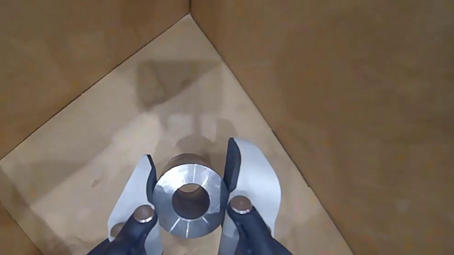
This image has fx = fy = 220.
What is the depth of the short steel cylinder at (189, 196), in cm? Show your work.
Real span ≈ 3.8 cm
Edge pixels: (179, 165), (202, 236)
Apparent span = √((202 - 179)² + (236 - 165)²) = 75 px
Depth = focal length × real span / apparent span = 220 × 3.8 / 75 = 11.1 cm
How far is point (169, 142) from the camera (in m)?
0.182
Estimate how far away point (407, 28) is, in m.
0.049
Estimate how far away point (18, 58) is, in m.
0.101
